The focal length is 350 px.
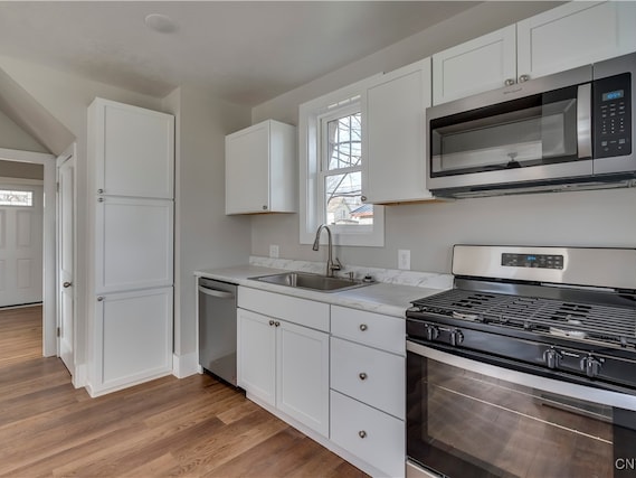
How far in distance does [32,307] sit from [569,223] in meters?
6.73

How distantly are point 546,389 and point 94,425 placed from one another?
8.12 feet

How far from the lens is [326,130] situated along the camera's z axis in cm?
288

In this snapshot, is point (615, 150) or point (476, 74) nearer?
point (615, 150)

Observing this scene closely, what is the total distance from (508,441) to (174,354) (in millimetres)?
2539

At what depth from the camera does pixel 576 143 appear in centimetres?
138

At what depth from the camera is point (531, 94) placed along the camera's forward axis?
1.48 m

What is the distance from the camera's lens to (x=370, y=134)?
2.08 m

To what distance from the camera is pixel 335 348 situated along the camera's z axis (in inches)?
74.1

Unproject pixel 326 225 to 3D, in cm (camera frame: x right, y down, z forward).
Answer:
(7, -11, 282)

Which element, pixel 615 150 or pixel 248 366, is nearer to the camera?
pixel 615 150

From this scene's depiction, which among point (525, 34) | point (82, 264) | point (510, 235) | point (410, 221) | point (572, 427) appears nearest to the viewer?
point (572, 427)

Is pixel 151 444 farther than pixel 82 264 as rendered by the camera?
No

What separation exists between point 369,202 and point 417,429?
1195 millimetres

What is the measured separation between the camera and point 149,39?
222cm

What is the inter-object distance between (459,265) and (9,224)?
638cm

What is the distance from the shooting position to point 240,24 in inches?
81.9

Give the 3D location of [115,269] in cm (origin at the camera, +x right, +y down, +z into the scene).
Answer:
(-155, 23, 264)

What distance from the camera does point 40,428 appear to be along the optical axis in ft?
6.99

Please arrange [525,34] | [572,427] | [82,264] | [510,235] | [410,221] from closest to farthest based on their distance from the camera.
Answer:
[572,427]
[525,34]
[510,235]
[410,221]
[82,264]

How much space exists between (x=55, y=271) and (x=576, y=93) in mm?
4089

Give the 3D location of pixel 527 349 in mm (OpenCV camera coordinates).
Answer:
(708, 376, 1235)

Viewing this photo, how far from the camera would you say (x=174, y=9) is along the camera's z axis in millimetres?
1922
